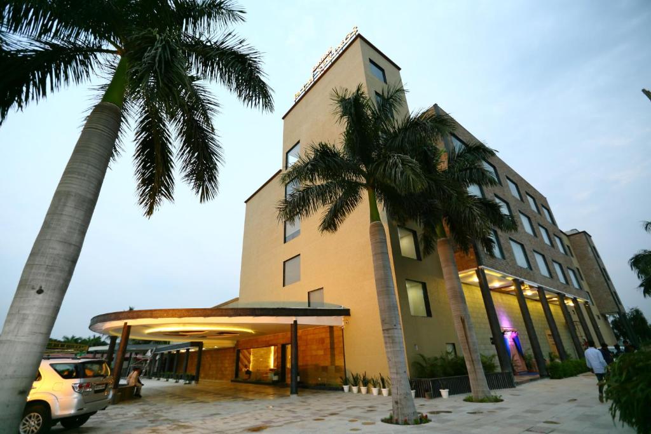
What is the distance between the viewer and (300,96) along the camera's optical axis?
85.5ft

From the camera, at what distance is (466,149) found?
13.3 metres

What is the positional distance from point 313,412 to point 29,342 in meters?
8.13

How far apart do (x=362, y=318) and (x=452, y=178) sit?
8.12 m

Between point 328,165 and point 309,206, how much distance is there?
1.68m

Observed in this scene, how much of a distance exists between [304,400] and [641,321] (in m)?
62.9

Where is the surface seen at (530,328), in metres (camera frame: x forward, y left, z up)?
(17.75, -11.81, -6.45)

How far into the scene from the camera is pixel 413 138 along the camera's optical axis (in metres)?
10.0

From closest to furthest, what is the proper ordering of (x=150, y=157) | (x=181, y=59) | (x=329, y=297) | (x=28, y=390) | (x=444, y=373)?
(x=28, y=390) < (x=181, y=59) < (x=150, y=157) < (x=444, y=373) < (x=329, y=297)

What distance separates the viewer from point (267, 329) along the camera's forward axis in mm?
17531

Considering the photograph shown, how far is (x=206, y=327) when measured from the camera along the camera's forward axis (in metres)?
15.5

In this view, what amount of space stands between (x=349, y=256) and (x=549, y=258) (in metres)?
19.7

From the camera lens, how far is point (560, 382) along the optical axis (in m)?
15.0

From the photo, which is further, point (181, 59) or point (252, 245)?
point (252, 245)

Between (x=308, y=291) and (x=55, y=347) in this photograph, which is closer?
(x=308, y=291)

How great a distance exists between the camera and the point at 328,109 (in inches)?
862

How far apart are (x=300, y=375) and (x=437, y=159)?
14.8 m

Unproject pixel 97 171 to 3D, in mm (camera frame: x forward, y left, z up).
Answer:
(5469, 4046, 813)

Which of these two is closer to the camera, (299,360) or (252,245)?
(299,360)

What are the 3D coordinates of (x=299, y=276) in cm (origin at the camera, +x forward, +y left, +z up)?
(2091, 179, -406)

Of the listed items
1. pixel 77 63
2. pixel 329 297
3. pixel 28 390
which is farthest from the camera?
pixel 329 297

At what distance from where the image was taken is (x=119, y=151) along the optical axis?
8812 mm

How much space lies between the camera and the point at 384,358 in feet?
46.2
